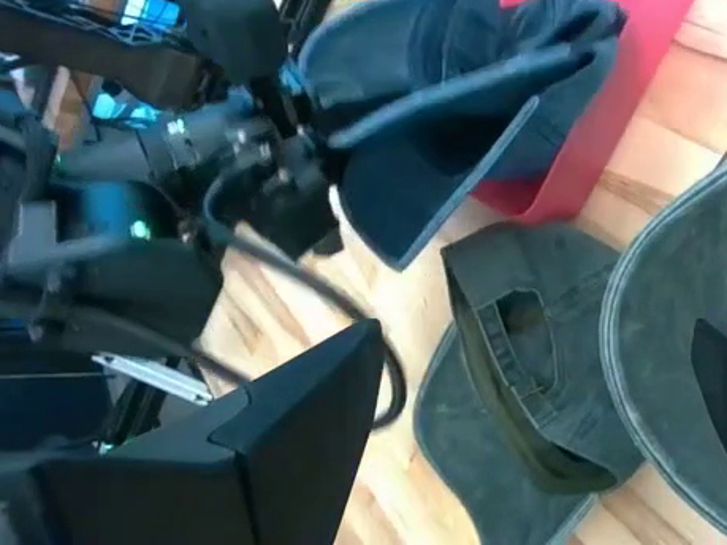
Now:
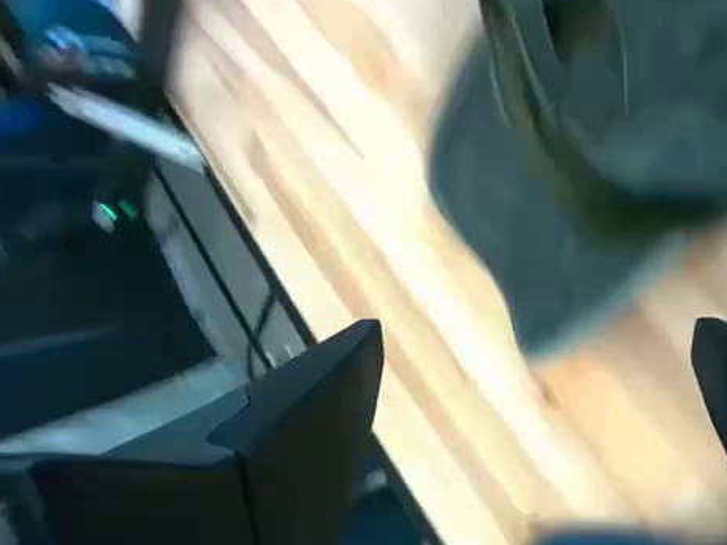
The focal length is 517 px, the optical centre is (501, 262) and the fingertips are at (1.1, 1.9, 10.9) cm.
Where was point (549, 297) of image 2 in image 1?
[512, 529]
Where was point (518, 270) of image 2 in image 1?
[486, 503]
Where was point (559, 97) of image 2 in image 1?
[510, 369]
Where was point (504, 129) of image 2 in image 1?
[470, 386]
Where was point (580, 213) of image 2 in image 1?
[533, 463]
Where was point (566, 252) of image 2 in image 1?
[523, 495]
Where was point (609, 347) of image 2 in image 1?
out of view
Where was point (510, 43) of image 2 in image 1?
[474, 327]
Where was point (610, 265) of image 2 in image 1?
[552, 510]
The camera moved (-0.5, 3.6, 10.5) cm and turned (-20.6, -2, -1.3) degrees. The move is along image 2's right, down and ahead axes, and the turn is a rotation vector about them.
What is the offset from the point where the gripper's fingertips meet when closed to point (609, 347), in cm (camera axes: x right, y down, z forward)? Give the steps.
Match in image 1: out of view, so can't triangulate
Depth by eye ≈ 30.3 cm
Right of the camera = (x − centre x) × depth ÷ focal length = (609 − 501) × 30.3 ÷ 517 = 6.3 cm
Down from the camera = (y − centre y) × depth ÷ focal length = (347 − 262) × 30.3 ÷ 517 = 5.0 cm
Offset = (right, down, depth) − fingertips = (6.3, 5.0, 30.3) − (1.1, 1.9, 10.9) = (5.2, 3.1, 19.4) cm
Between the fingers? no
